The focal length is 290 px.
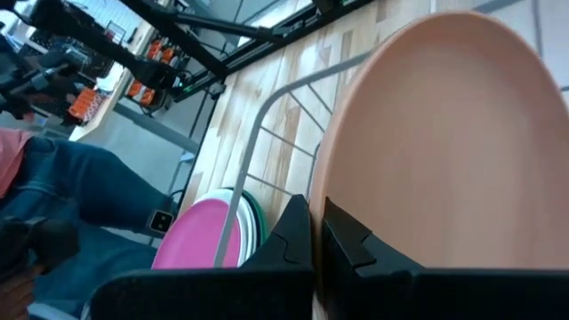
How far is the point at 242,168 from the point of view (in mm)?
313

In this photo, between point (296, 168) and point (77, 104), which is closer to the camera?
point (296, 168)

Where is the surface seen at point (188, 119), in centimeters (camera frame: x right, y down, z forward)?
(-106.1, -44.9, 309.9)

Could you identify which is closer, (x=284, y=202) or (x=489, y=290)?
(x=489, y=290)

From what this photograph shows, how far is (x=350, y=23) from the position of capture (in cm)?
53.7

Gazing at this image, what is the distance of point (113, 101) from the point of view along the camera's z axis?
5.219ft

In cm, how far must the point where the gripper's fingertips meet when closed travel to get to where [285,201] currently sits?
34.4

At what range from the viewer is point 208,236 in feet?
1.49

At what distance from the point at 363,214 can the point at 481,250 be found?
0.08 metres

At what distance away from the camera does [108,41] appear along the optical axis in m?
0.82

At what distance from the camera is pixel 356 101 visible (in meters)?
0.12

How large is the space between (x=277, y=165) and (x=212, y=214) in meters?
0.14

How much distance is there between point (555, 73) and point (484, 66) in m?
0.20

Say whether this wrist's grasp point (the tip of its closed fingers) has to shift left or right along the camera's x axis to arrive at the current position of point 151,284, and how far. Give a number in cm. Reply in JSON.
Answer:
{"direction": "left", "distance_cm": 2.7}

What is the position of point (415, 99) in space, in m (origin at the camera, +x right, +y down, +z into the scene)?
(0.062, -0.030, 0.138)

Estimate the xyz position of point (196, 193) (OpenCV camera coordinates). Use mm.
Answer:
(-202, 72, 643)

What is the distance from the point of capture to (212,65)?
790 millimetres

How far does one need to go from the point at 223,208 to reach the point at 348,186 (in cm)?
36.2

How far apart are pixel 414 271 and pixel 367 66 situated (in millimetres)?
89

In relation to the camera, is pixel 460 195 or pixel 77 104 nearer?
pixel 460 195

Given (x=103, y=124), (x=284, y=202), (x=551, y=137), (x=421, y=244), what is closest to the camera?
(x=421, y=244)

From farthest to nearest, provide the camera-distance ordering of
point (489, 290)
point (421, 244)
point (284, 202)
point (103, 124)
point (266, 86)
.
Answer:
point (103, 124) > point (266, 86) > point (284, 202) > point (421, 244) > point (489, 290)

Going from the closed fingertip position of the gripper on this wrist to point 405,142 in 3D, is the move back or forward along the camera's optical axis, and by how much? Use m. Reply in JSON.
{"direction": "forward", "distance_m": 0.028}

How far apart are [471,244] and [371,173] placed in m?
0.08

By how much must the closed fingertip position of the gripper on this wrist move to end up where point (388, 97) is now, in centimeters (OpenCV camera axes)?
(3.5, -4.7, 1.9)

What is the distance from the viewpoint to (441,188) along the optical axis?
14.7 cm

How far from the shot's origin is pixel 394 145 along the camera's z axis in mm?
133
